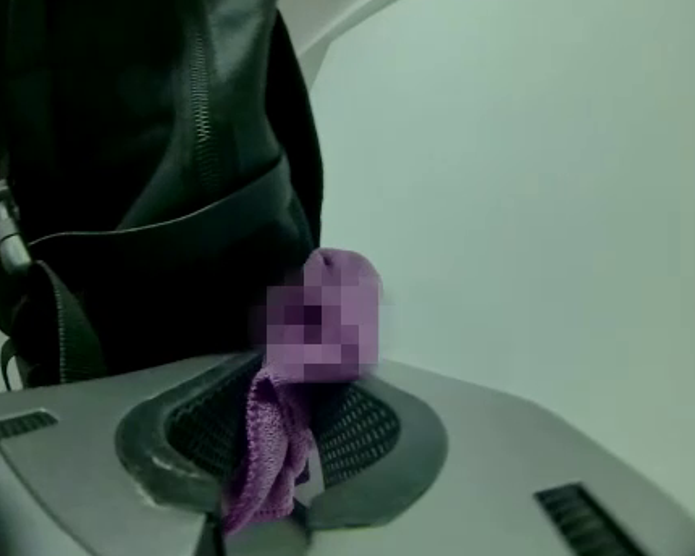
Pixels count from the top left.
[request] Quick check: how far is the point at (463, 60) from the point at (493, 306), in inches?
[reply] 24.4
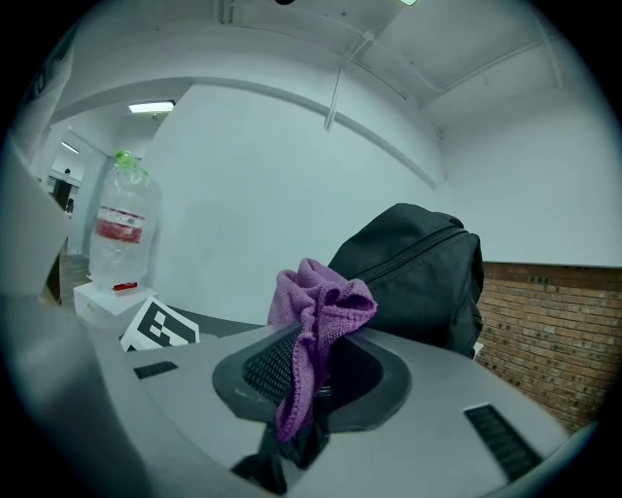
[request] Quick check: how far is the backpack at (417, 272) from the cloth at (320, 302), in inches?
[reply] 3.7
